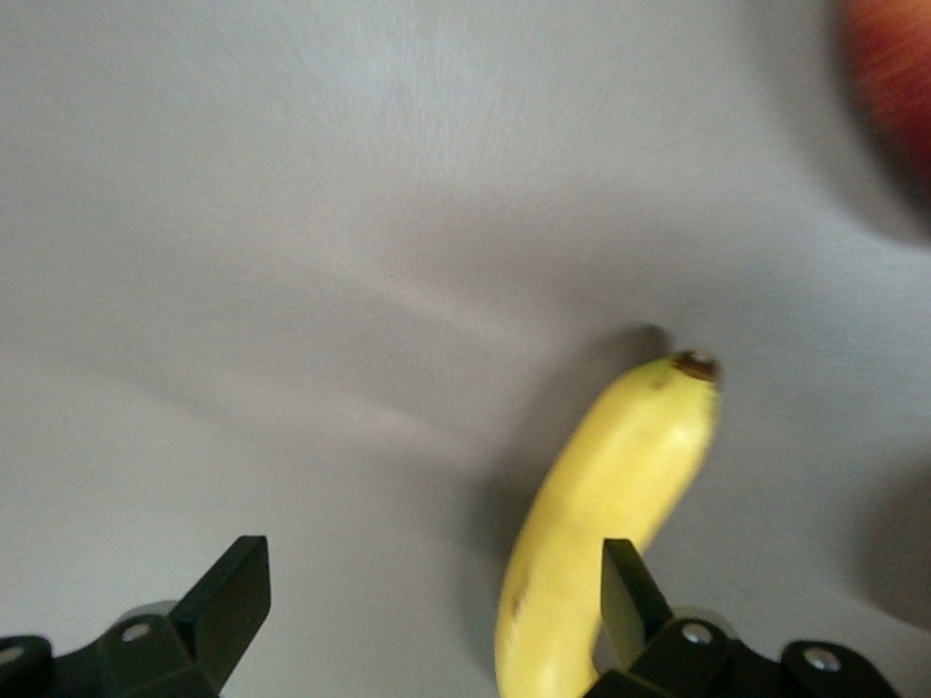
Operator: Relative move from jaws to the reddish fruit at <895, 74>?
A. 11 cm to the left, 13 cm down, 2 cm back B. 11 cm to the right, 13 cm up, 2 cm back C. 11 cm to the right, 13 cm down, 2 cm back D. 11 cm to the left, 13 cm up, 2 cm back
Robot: B. 11 cm to the right, 13 cm up, 2 cm back
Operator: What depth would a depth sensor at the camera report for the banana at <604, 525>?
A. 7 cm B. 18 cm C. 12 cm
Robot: B. 18 cm
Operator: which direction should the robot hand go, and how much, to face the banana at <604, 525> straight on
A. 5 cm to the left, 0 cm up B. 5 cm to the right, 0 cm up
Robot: B. 5 cm to the right, 0 cm up
